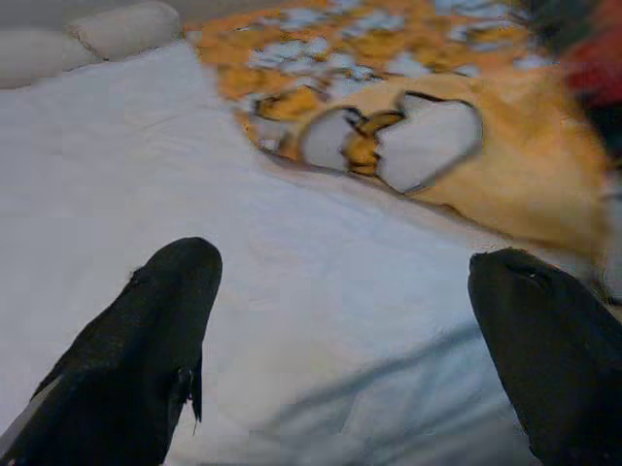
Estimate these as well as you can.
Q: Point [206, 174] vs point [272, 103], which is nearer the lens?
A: point [206, 174]
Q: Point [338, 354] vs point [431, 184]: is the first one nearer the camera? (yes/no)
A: yes
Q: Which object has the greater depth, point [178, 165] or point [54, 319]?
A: point [178, 165]
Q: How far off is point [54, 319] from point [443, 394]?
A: around 0.373 m
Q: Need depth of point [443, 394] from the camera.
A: around 0.342 m
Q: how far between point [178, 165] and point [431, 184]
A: around 0.372 m
